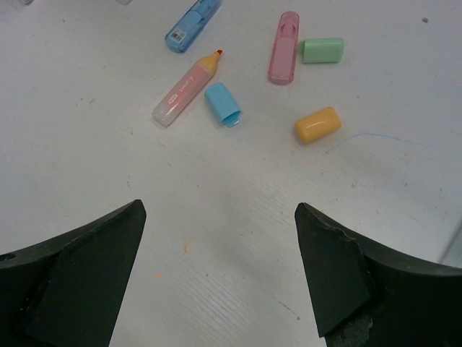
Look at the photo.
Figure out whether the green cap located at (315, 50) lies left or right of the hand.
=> Right.
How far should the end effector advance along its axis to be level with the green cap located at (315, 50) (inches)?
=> About 7.8 in.
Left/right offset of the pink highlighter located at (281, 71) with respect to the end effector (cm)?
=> 5.7 cm to the right.
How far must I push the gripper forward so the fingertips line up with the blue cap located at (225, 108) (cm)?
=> About 15.1 cm.
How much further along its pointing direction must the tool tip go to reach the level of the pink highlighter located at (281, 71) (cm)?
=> About 18.6 cm.
